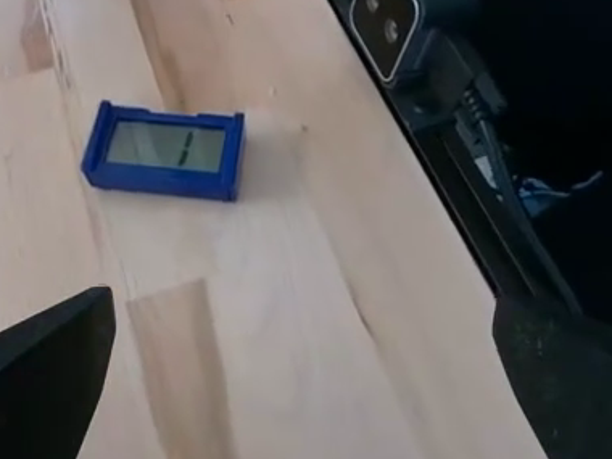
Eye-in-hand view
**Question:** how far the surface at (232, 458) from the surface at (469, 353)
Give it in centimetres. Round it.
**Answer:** 9 cm

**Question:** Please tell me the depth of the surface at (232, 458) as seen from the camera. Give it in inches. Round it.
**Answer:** 7 in

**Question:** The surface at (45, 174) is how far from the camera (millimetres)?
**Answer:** 214 mm

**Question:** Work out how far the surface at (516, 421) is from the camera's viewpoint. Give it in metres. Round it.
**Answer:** 0.19 m

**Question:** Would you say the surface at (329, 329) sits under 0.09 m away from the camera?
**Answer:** nope

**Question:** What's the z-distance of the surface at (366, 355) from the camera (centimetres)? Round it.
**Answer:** 19 cm

